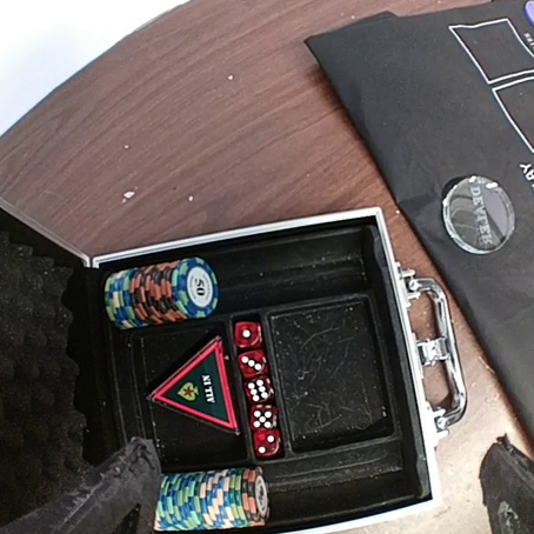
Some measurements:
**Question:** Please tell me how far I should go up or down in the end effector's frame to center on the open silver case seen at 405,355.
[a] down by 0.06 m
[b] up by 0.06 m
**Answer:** [a]

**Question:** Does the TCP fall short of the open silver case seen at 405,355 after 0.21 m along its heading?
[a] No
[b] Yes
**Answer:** [a]

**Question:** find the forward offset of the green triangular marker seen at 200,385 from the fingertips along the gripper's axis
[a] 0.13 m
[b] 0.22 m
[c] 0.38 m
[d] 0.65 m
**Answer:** [a]

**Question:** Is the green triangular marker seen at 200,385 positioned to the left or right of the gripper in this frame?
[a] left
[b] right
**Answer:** [a]

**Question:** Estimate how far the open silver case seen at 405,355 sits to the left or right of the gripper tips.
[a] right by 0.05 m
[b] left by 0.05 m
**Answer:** [a]

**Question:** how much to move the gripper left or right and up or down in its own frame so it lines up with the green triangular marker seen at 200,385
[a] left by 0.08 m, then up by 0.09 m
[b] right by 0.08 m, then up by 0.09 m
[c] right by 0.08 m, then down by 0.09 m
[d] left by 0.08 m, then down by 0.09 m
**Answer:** [d]

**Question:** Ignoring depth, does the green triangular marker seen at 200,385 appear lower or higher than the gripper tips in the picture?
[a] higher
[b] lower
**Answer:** [a]

